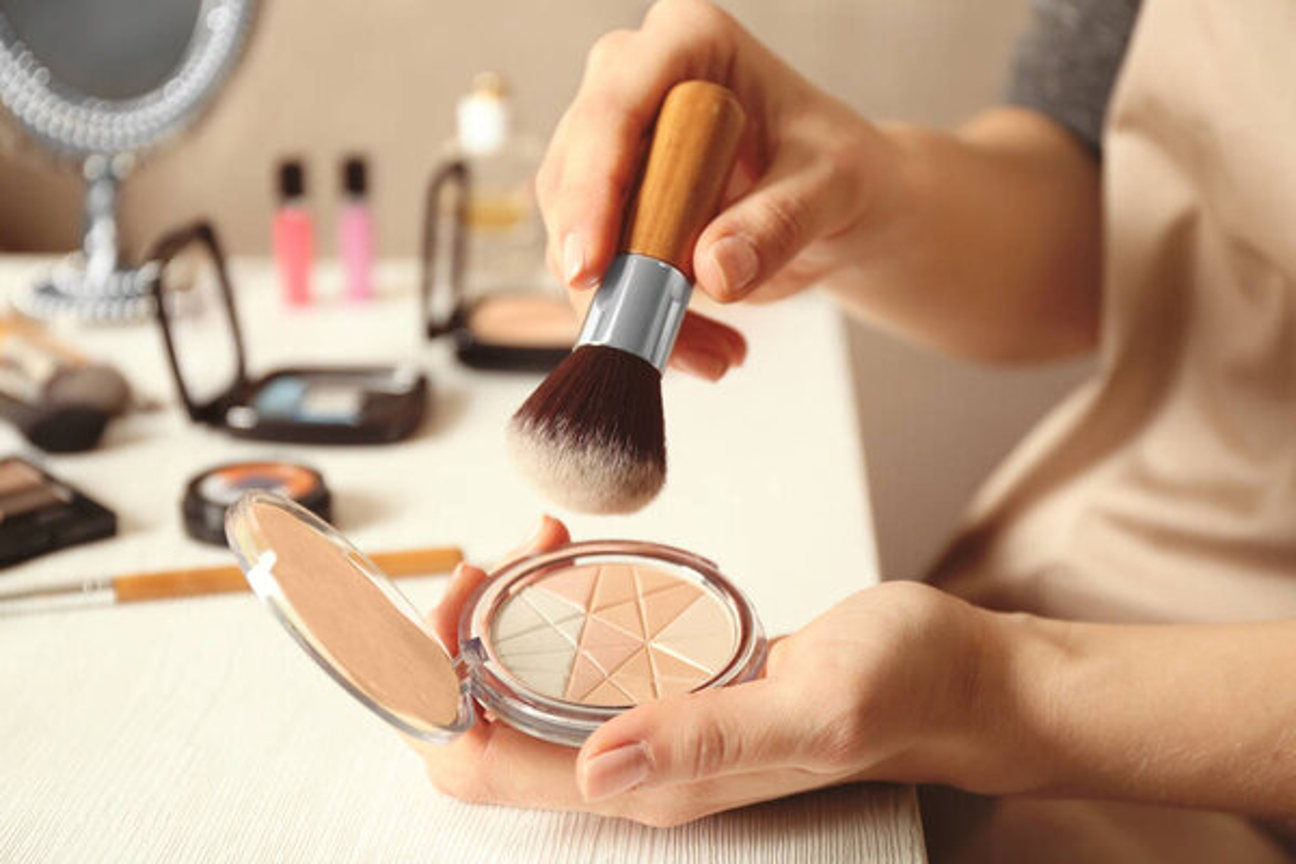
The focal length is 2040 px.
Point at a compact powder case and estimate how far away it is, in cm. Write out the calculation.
Location: (508, 627)
Edge pixels: (253, 588), (763, 657)
Span in pixels = √((763 - 253)² + (657 - 588)²) = 515 px
Physical span ≈ 13.4 cm
Depth = focal length · physical span / span in pixels = 2040 · 13.4 / 515 = 53.1 cm
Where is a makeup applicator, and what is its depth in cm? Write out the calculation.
Location: (633, 322)
Edge pixels: (569, 504), (716, 85)
Span in pixels = √((716 - 569)² + (504 - 85)²) = 444 px
Physical span ≈ 11.1 cm
Depth = focal length · physical span / span in pixels = 2040 · 11.1 / 444 = 51.0 cm
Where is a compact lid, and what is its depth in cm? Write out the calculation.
Location: (348, 616)
Edge pixels: (238, 500), (459, 733)
Span in pixels = √((459 - 238)² + (733 - 500)²) = 321 px
Physical span ≈ 7.9 cm
Depth = focal length · physical span / span in pixels = 2040 · 7.9 / 321 = 50.2 cm
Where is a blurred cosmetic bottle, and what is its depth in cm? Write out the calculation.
Location: (497, 193)
Edge pixels: (484, 74), (508, 288)
Span in pixels = √((508 - 484)² + (288 - 74)²) = 215 px
Physical span ≈ 10.5 cm
Depth = focal length · physical span / span in pixels = 2040 · 10.5 / 215 = 99.6 cm
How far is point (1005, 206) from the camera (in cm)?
74.6
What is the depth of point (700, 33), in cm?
58.5
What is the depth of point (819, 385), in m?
0.800
